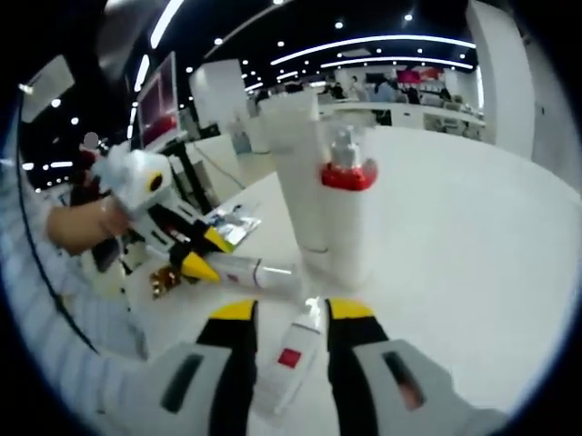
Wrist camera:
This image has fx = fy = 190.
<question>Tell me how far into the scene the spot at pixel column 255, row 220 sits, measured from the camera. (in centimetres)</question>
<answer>The depth is 34.5 centimetres.</answer>
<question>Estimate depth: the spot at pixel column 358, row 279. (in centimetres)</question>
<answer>The depth is 17.8 centimetres.</answer>
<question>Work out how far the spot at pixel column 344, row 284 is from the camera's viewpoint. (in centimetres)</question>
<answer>It's 19.1 centimetres away.</answer>
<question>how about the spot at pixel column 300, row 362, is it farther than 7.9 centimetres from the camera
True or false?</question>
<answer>True</answer>
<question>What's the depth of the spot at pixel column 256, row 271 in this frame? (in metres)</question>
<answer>0.194 metres.</answer>
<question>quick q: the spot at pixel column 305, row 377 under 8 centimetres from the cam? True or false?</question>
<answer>False</answer>
